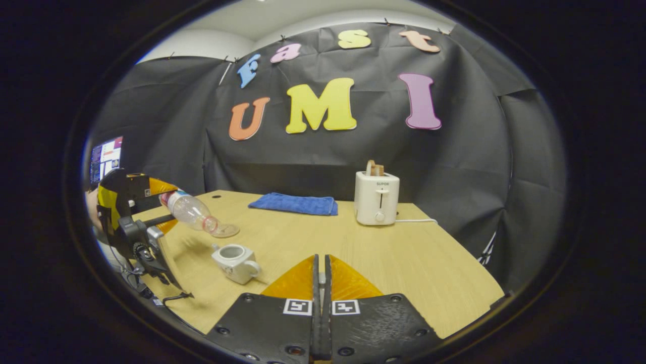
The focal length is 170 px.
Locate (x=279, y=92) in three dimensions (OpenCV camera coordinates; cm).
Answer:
(-26.2, -61.2, 75.8)

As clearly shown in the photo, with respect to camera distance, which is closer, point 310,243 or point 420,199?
point 310,243

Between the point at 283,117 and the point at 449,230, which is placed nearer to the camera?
the point at 449,230

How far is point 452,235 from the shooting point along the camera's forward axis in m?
0.54

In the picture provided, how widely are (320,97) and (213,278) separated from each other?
0.84 metres

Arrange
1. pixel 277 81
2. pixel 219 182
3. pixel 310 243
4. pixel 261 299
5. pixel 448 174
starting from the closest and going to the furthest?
pixel 261 299 < pixel 310 243 < pixel 448 174 < pixel 277 81 < pixel 219 182

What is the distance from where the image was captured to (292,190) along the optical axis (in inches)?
30.95

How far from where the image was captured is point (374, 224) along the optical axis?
45.8cm

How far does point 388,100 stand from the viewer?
0.55m

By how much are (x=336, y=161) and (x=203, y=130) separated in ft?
3.60

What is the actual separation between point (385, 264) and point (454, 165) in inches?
21.76

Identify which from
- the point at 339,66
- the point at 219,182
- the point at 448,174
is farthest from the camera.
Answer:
the point at 219,182

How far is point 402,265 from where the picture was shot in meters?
0.25

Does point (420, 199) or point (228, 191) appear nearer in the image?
point (420, 199)

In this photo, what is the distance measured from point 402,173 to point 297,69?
861mm

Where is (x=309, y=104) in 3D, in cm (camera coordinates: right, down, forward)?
(-7.4, -45.3, 69.8)

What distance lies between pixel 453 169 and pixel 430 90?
1.266ft

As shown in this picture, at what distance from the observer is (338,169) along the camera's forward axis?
0.69 meters

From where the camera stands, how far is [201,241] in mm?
300

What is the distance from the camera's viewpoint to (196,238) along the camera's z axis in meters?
0.31

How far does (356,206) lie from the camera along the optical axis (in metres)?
0.56

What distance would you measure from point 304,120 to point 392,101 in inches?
16.64

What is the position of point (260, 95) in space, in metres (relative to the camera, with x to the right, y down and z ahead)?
(-0.405, -0.651, 0.806)
